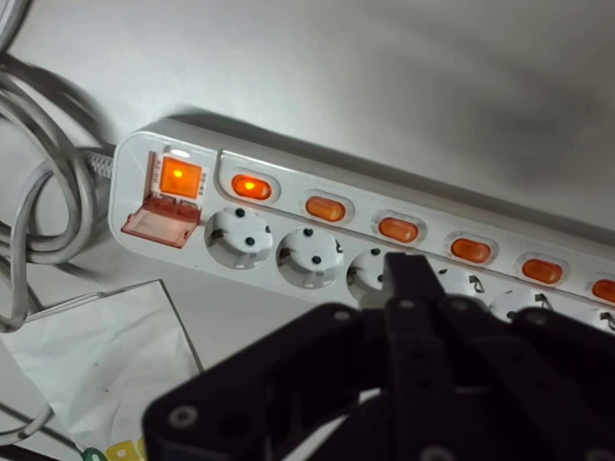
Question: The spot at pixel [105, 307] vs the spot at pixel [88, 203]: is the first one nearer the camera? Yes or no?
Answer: No.

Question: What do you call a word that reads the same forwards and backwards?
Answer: A palindrome

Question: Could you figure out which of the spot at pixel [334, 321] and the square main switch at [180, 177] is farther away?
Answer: square main switch at [180, 177]

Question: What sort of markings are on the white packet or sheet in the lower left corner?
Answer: It is mostly plain white, with some green and yellow patches near the bottom of the view.

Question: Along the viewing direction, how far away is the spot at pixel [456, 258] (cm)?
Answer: 26.1

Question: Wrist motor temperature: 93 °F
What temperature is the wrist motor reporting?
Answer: 93 °F

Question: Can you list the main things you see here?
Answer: Power strip, coiled cable, white sheet or packet, black gripper

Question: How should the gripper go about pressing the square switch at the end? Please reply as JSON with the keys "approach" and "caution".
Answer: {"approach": "Come straight down with closed fingertips and press gently on one side of the switch until it clicks", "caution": "Avoid snagging the open hinged cover and keep metal parts out of the sockets"}

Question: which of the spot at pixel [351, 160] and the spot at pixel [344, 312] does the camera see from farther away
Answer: spot at pixel [351, 160]

